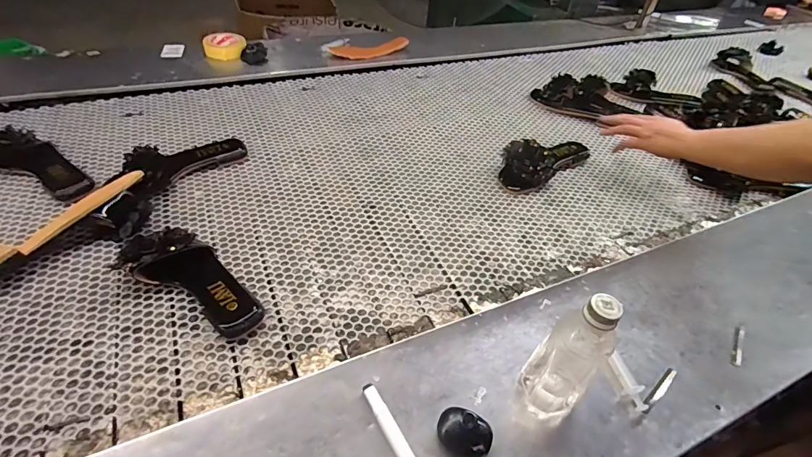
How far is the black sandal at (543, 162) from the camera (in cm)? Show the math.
Edge pixels: (502, 153), (588, 158)
Physical span: about 18.4 cm
Span in the image = sqrt((588 - 502)^2 + (158 - 153)^2) = 86 px
Focal length: about 410 px
Depth = focal length * physical span / span in the image = 410 * 18.4 / 86 = 87.7 cm
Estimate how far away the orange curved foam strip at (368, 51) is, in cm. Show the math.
Edge pixels: (329, 53), (409, 41)
Physical span: about 24.1 cm
Span in the image = sqrt((409 - 329)^2 + (53 - 41)^2) = 81 px
Depth = focal length * physical span / span in the image = 410 * 24.1 / 81 = 122.0 cm
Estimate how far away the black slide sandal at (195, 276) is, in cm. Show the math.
Edge pixels: (129, 239), (262, 320)
Physical span: about 21.8 cm
Span in the image = sqrt((262 - 129)^2 + (320 - 239)^2) = 156 px
Depth = focal length * physical span / span in the image = 410 * 21.8 / 156 = 57.3 cm
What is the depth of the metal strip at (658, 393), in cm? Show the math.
Edge pixels: (675, 370), (643, 413)
Physical span: about 6.7 cm
Span in the image = sqrt((675 - 643)^2 + (413 - 370)^2) = 54 px
Depth = focal length * physical span / span in the image = 410 * 6.7 / 54 = 50.9 cm
